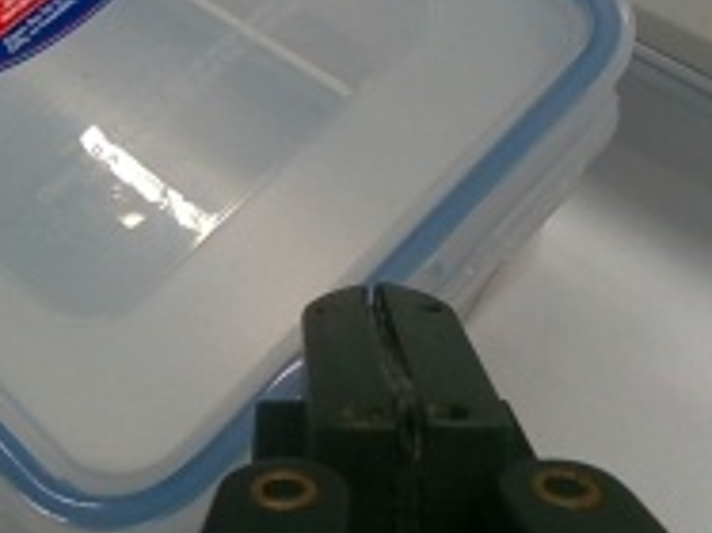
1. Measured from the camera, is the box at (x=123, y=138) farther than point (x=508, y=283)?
no
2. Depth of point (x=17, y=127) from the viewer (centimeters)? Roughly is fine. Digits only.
14
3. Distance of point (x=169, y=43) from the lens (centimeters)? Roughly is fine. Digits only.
14
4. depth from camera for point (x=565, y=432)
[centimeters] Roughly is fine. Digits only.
17
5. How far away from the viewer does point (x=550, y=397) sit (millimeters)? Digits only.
177
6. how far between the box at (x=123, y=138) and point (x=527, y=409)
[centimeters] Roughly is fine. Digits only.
10
